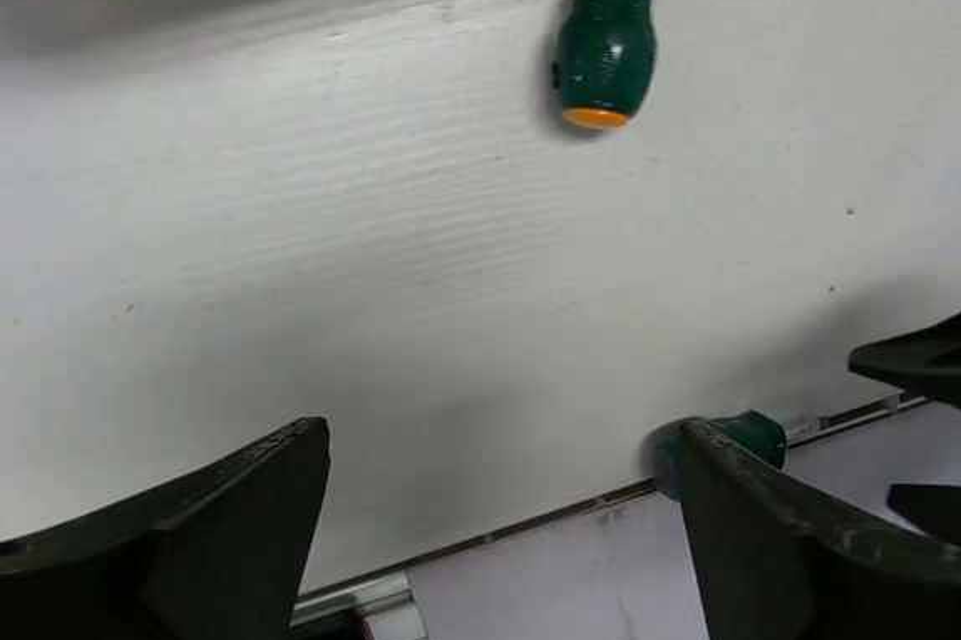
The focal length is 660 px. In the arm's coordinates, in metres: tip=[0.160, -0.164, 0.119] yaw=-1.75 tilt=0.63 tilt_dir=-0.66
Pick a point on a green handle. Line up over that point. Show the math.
Green handle: pixel (605, 54)
Where the gripper would land: (419, 316)
Gap right in the image ≈ 0.057 m
Gap up in the image ≈ 0.089 m
Image right, in the arm's axes = (cos(yaw), sin(yaw)) = (cos(-1.75), sin(-1.75)) = (-0.178, -0.984)
Image up, in the arm's axes = (-sin(yaw), cos(yaw)) = (0.984, -0.178)
Move = gap right * image right + gap up * image up = 0.057 * (-0.178, -0.984) + 0.089 * (0.984, -0.178) = (0.077, -0.072) m
Target = tip + move = (0.160, -0.164) + (0.077, -0.072) = (0.237, -0.236) m
Length of the move = sqrt(0.077^2 + (-0.072)^2) = 0.105 m
Lined up already (within 0.02 m)? 0.105 >= 0.02, so no
